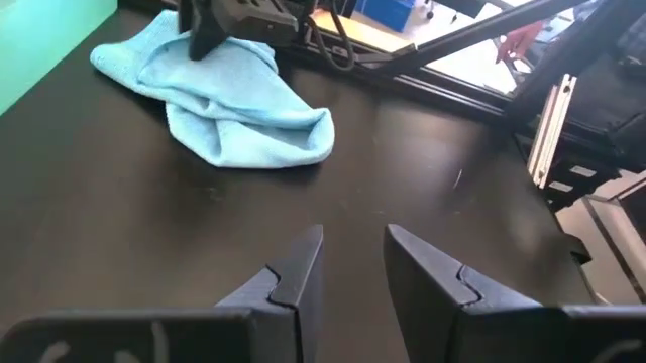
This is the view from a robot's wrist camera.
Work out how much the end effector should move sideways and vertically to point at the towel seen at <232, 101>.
For the TCP to aim directly at the towel, the required in-plane correction is 9.6cm left and 2.5cm up.
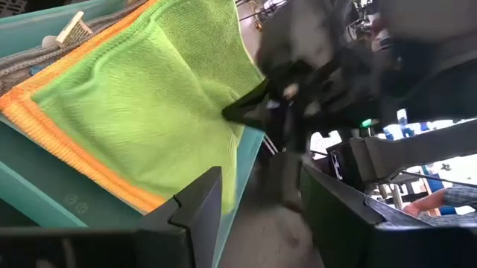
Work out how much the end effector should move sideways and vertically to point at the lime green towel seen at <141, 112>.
For the TCP to aim directly at the lime green towel seen at <141, 112>, the required in-plane correction is 8.1cm left and 1.3cm up.
